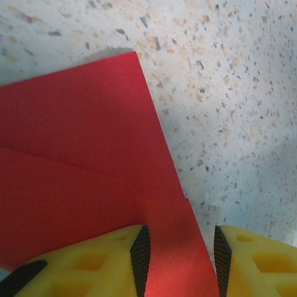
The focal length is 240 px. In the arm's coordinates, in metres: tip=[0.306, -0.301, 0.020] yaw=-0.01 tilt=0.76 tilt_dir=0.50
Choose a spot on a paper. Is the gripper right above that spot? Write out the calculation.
Paper: at (73, 174)
Where the gripper would land: (167, 228)
Gap right in the picture ≈ -0.036 m
Gap up in the picture ≈ 0.028 m
Picture right, in the arm's axes = (cos(yaw), sin(yaw)) = (cos(-0.01), sin(-0.01)) = (1.000, -0.010)
Picture up, in the arm's axes = (-sin(yaw), cos(yaw)) = (0.010, 1.000)
Move = gap right × picture right + gap up × picture up = -0.036 × (1.000, -0.010) + 0.028 × (0.010, 1.000) = (-0.036, 0.028) m
New position = tip + move = (0.306, -0.301) + (-0.036, 0.028) = (0.270, -0.273) m
Distance to move = √((-0.036)² + 0.028²) = 0.046 m
Lined up (within 0.02 m)? 0.046 ≥ 0.02, so no
